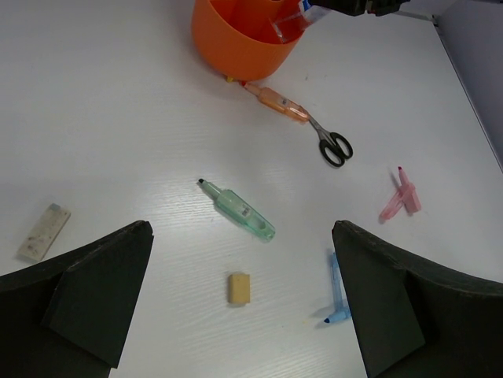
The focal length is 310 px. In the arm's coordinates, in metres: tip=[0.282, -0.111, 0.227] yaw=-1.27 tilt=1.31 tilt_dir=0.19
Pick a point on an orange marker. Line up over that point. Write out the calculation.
Orange marker: pixel (269, 98)
Spot straight below the gripper: (174, 280)
Error right in the image ≈ 0.111 m
Error up in the image ≈ 0.265 m
Image right, in the arm's axes = (cos(yaw), sin(yaw)) = (cos(-1.27), sin(-1.27)) = (0.296, -0.955)
Image up, in the arm's axes = (-sin(yaw), cos(yaw)) = (0.955, 0.296)
Move = error right × image right + error up × image up = 0.111 × (0.296, -0.955) + 0.265 × (0.955, 0.296) = (0.286, -0.028) m
Target = tip + move = (0.282, -0.111) + (0.286, -0.028) = (0.568, -0.139) m
Length of the move = √(0.286² + (-0.028)²) = 0.287 m
Lined up already (within 0.02 m)? 0.287 ≥ 0.02, so no
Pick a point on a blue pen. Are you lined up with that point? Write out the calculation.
Blue pen: pixel (343, 313)
Spot straight below the gripper: (174, 280)
Error right in the image ≈ 0.211 m
Error up in the image ≈ -0.032 m
Image right, in the arm's axes = (cos(yaw), sin(yaw)) = (cos(-1.27), sin(-1.27)) = (0.296, -0.955)
Image up, in the arm's axes = (-sin(yaw), cos(yaw)) = (0.955, 0.296)
Move = error right × image right + error up × image up = 0.211 × (0.296, -0.955) + (-0.032) × (0.955, 0.296) = (0.032, -0.211) m
Target = tip + move = (0.282, -0.111) + (0.032, -0.211) = (0.314, -0.322) m
Length of the move = √(0.032² + (-0.211)²) = 0.213 m
Lined up (within 0.02 m)? 0.213 ≥ 0.02, so no
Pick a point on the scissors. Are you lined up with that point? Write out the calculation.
Scissors: pixel (331, 141)
Spot straight below the gripper: (174, 280)
Error right in the image ≈ 0.224 m
Error up in the image ≈ 0.225 m
Image right, in the arm's axes = (cos(yaw), sin(yaw)) = (cos(-1.27), sin(-1.27)) = (0.296, -0.955)
Image up, in the arm's axes = (-sin(yaw), cos(yaw)) = (0.955, 0.296)
Move = error right × image right + error up × image up = 0.224 × (0.296, -0.955) + 0.225 × (0.955, 0.296) = (0.281, -0.147) m
Target = tip + move = (0.282, -0.111) + (0.281, -0.147) = (0.563, -0.258) m
Length of the move = √(0.281² + (-0.147)²) = 0.317 m
Lined up (within 0.02 m)? 0.317 ≥ 0.02, so no
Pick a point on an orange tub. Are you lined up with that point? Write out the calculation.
Orange tub: pixel (244, 58)
Spot straight below the gripper: (174, 280)
Error right in the image ≈ 0.052 m
Error up in the image ≈ 0.273 m
Image right, in the arm's axes = (cos(yaw), sin(yaw)) = (cos(-1.27), sin(-1.27)) = (0.296, -0.955)
Image up, in the arm's axes = (-sin(yaw), cos(yaw)) = (0.955, 0.296)
Move = error right × image right + error up × image up = 0.052 × (0.296, -0.955) + 0.273 × (0.955, 0.296) = (0.276, 0.031) m
Target = tip + move = (0.282, -0.111) + (0.276, 0.031) = (0.558, -0.080) m
Length of the move = √(0.276² + 0.031²) = 0.278 m
Lined up (within 0.02 m)? 0.278 ≥ 0.02, so no
